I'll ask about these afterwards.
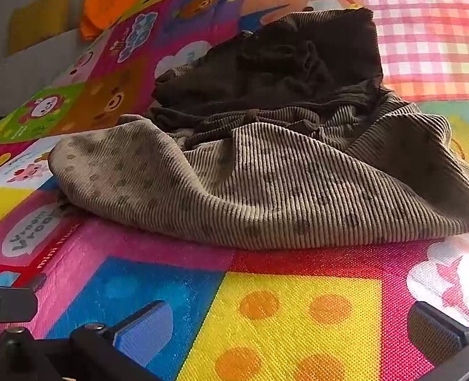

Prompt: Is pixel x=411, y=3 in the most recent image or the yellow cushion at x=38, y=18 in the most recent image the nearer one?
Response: pixel x=411, y=3 in the most recent image

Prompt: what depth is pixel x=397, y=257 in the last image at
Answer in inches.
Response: 9.2

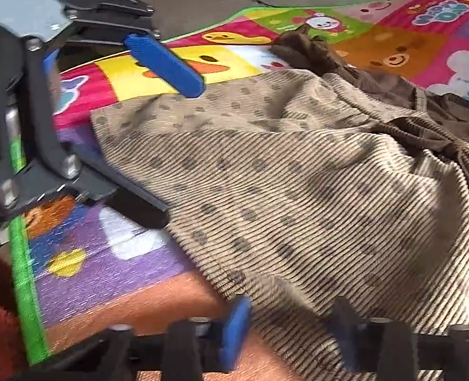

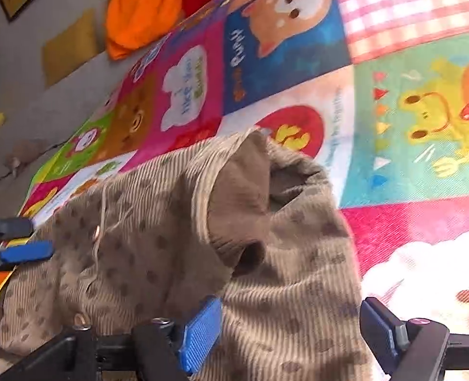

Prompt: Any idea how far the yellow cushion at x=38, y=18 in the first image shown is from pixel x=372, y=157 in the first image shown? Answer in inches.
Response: 68.4

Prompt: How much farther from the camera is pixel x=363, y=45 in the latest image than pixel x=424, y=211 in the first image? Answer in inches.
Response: 5.5

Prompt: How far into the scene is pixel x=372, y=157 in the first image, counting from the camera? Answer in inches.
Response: 11.9

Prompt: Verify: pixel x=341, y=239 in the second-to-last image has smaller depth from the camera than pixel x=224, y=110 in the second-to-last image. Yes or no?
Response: yes

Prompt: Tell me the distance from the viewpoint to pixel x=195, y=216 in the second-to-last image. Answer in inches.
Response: 8.3

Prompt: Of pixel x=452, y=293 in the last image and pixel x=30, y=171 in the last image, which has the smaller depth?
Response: pixel x=452, y=293 in the last image

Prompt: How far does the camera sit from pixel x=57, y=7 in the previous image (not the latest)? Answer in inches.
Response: 6.2

